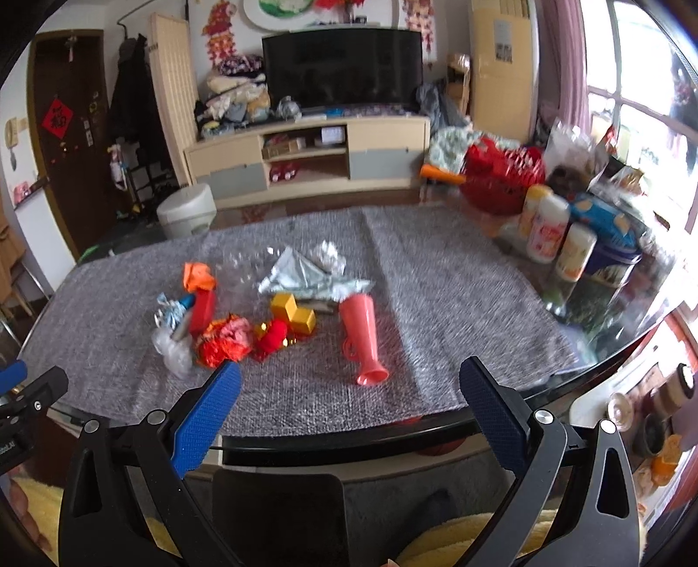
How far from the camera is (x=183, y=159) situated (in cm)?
127.5

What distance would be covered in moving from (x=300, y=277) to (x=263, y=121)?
5.297 feet

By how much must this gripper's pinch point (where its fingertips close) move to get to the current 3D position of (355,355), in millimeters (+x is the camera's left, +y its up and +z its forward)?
(-6, -31, 132)

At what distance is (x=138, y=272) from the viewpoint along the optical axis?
1.336 ft

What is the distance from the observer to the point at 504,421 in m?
0.07

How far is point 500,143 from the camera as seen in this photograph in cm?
128.0

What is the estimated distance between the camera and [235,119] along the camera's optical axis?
1394 mm

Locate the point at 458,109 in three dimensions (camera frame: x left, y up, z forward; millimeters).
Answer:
(-719, 1164, 1373)

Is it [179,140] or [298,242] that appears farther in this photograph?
[179,140]

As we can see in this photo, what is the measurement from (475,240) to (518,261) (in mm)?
82

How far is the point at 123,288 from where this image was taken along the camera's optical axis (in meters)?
0.37

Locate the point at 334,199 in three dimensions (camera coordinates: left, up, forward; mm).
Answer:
(30, 189, 561)

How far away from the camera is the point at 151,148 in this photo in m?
1.44

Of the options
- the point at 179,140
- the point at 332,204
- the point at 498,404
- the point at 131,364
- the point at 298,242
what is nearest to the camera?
the point at 498,404

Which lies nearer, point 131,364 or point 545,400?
point 545,400

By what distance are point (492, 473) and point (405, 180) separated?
155.3cm

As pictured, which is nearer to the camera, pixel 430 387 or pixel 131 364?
pixel 430 387

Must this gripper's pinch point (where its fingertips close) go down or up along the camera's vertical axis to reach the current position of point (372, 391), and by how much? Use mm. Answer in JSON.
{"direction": "down", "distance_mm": 58}

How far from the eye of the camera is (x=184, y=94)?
1.16 meters

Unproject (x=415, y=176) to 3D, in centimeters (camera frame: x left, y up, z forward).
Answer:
(-41.7, 68.7, 153.1)

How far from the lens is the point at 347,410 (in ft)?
0.72

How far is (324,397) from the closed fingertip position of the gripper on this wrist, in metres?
0.12

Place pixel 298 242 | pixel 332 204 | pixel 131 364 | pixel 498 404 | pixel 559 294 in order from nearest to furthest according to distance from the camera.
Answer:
pixel 498 404 < pixel 131 364 < pixel 559 294 < pixel 298 242 < pixel 332 204

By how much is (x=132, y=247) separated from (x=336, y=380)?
0.61m

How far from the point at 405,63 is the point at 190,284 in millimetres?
1967

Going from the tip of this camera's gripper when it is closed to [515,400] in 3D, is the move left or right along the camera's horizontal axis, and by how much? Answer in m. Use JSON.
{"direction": "right", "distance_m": 0.055}

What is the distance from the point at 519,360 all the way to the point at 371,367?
0.530 feet
